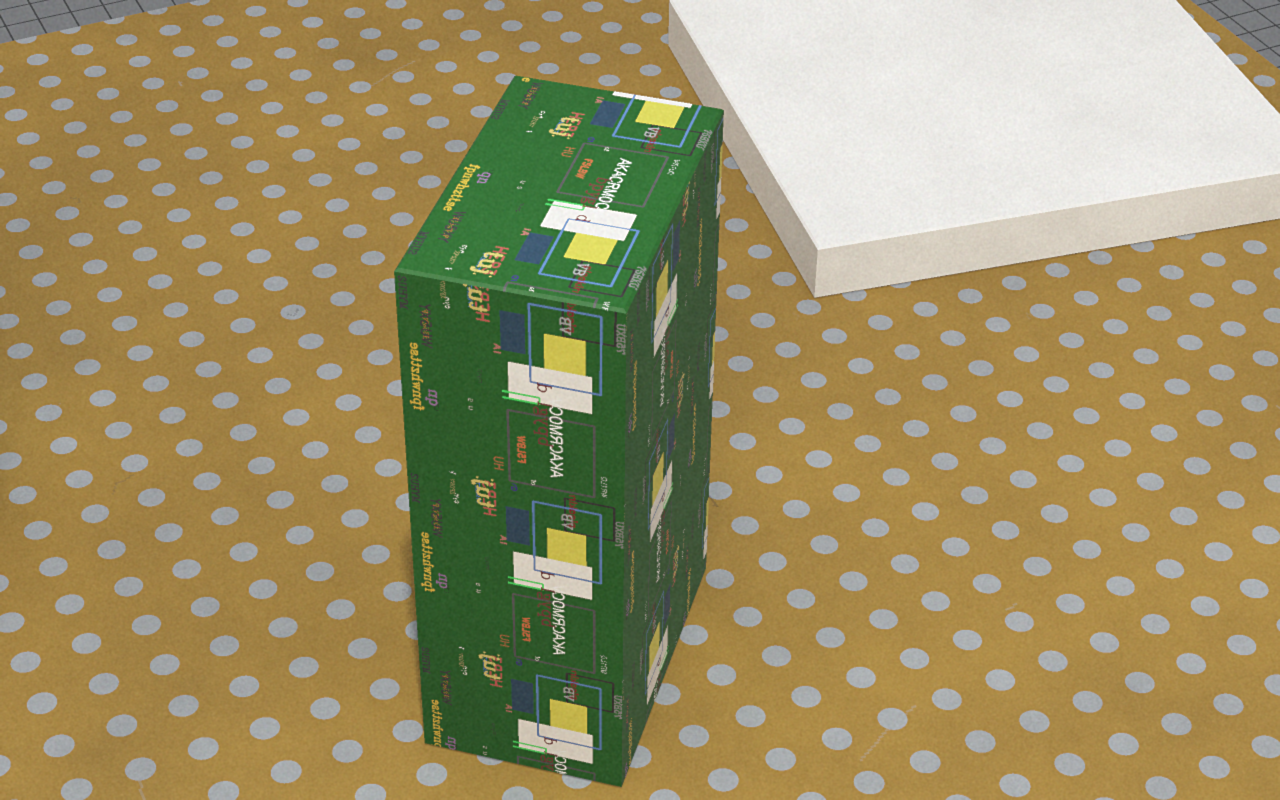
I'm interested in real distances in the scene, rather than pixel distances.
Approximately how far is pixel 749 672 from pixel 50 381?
10.65 inches

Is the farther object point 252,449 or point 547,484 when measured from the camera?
point 252,449

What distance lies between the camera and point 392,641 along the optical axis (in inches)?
29.04

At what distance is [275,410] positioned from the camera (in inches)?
32.36

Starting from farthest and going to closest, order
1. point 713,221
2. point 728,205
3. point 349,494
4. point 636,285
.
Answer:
point 728,205 → point 349,494 → point 713,221 → point 636,285

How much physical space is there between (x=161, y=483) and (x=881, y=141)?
0.30 m

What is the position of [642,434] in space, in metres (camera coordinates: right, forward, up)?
(0.001, 0.630, -0.009)

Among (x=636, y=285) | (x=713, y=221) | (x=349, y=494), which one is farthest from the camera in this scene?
(x=349, y=494)

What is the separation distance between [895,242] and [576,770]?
0.26 m

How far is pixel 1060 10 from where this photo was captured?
98.9 cm

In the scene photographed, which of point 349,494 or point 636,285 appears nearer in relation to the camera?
point 636,285

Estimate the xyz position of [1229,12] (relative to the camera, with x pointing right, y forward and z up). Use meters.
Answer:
(0.555, 2.296, 0.365)

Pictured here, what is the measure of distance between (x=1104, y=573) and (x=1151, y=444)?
68mm

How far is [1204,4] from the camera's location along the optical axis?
2.31m

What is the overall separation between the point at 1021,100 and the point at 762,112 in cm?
10.0

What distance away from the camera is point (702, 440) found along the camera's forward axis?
716 millimetres

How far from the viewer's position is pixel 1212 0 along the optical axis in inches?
91.06

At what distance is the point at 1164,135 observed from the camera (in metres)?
0.92

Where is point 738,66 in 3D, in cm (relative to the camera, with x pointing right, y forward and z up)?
(3.8, 95.3, 13.0)

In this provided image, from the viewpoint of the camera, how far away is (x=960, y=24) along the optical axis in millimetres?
980

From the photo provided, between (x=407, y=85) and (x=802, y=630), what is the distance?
0.34 metres

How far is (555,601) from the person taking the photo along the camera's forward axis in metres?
0.65

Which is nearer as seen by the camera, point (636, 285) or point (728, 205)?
point (636, 285)
